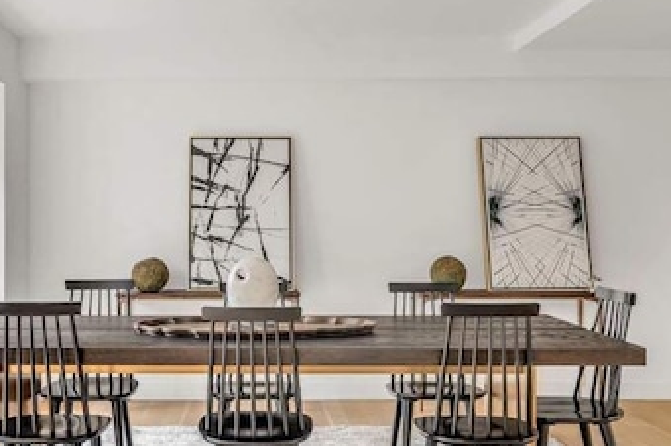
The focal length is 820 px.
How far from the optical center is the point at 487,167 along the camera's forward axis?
6147 mm

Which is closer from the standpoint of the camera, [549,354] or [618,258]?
[549,354]

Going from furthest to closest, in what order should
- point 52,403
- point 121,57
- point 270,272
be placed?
point 121,57, point 270,272, point 52,403

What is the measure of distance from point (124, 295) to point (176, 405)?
0.98 m

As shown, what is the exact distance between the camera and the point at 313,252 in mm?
6066

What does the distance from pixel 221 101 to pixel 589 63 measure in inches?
106

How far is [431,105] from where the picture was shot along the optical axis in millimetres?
6187

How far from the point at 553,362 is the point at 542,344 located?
102 mm

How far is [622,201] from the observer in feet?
20.7

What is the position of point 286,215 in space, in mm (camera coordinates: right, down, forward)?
(-367, -57, 6010)

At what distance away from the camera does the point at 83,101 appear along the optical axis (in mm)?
5939

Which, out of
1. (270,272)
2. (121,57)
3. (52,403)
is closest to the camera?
(52,403)

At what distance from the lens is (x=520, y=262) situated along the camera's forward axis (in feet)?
20.1

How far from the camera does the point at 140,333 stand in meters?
3.49

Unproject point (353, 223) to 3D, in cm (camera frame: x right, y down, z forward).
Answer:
(12, 0, 610)

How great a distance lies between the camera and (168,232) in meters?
5.98

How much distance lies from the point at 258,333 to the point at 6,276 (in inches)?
110

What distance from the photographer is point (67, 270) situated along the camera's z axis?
5886 mm

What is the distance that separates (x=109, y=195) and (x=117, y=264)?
1.69 ft

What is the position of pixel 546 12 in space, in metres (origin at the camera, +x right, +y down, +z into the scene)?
(1.35, -1.36, 5.47)

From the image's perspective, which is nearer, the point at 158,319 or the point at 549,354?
the point at 549,354

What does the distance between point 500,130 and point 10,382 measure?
13.7 ft

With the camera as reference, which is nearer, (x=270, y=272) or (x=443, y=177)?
(x=270, y=272)
